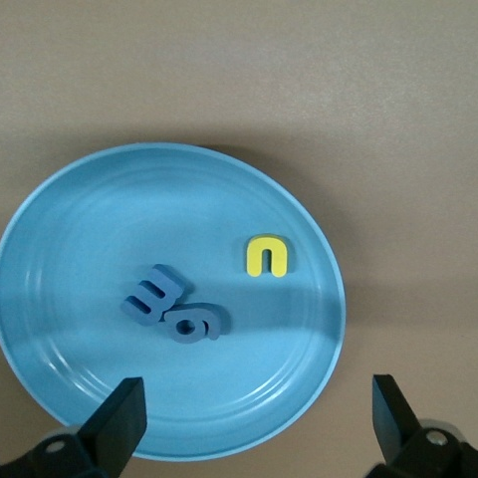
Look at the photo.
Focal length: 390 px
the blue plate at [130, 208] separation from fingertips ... 4.8 in
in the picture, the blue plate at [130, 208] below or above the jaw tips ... above
